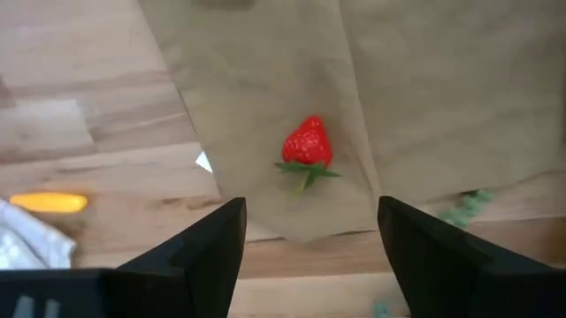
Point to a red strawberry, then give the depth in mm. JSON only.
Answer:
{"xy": [308, 145], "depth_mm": 176}

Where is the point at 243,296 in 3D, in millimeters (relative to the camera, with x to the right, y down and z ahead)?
(-43, 131, 271)

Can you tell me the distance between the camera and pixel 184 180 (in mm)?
227

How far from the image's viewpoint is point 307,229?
0.235 meters

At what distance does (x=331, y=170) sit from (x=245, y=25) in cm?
11.3

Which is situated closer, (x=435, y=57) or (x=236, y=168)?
(x=435, y=57)

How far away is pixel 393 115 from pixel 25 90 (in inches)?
10.40

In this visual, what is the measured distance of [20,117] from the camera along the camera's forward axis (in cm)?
21.8

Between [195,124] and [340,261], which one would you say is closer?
[195,124]

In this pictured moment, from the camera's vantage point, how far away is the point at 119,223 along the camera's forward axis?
0.250 meters

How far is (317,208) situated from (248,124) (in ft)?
0.278

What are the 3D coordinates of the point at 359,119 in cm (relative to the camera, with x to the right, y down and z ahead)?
(4.6, -2.6, 18.7)

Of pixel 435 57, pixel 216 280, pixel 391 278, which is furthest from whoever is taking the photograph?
pixel 391 278

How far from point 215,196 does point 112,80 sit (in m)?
0.111

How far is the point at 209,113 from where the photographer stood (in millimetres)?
201

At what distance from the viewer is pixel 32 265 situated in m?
0.257

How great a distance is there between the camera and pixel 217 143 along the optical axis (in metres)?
0.211

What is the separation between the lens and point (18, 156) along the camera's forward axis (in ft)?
0.763
